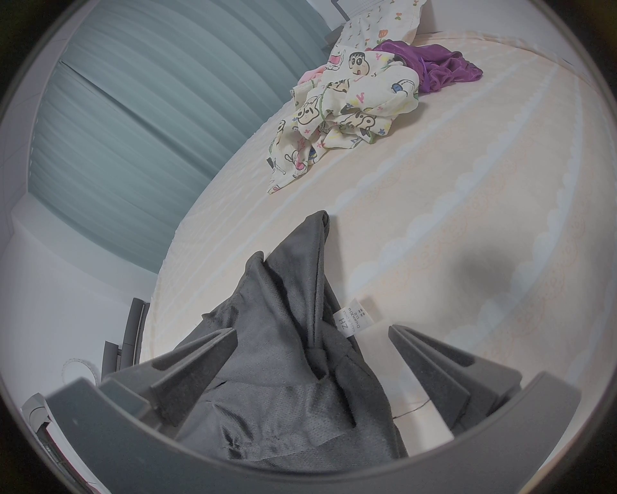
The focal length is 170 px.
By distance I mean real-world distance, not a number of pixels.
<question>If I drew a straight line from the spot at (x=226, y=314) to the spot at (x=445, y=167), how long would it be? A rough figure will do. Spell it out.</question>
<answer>two hundred eighty millimetres</answer>
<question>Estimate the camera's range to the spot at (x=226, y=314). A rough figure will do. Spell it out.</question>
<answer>one hundred eighty-four millimetres</answer>
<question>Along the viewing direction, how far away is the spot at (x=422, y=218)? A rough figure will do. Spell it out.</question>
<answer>one hundred thirteen millimetres</answer>
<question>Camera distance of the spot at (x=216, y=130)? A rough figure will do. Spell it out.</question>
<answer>one thousand seventy-three millimetres</answer>
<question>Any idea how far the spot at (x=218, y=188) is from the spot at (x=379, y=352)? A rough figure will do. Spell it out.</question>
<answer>eight hundred twenty-five millimetres</answer>
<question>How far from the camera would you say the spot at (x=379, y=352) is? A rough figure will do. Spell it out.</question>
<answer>ninety-two millimetres</answer>
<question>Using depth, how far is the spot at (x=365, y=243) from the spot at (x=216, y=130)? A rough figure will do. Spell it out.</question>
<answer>one thousand five hundred forty-five millimetres</answer>
